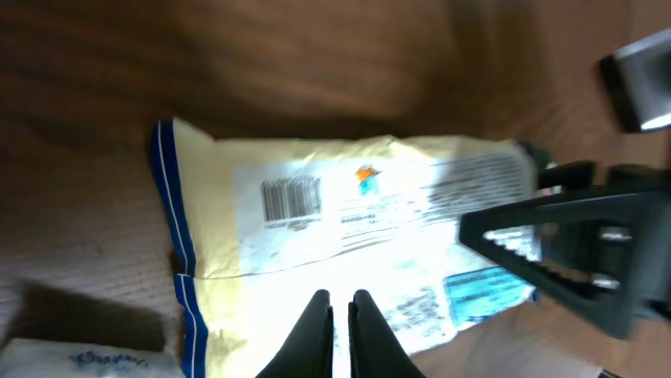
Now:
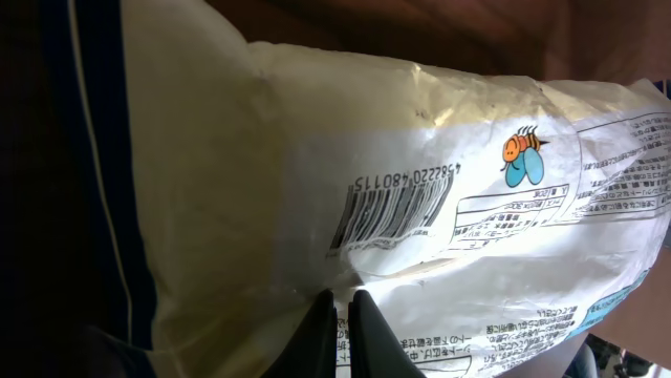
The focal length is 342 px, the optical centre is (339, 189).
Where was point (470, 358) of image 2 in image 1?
hidden
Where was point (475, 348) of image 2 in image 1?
hidden
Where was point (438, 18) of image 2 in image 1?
[341, 116]
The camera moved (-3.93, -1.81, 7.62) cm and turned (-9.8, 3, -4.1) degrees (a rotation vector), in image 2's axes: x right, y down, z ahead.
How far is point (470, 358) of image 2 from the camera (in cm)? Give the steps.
Match in image 1: hidden, so can't triangulate
Estimated depth ≈ 10.6 cm
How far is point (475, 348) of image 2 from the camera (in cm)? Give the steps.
Match in image 1: hidden, so can't triangulate
Estimated depth ≈ 10.6 cm
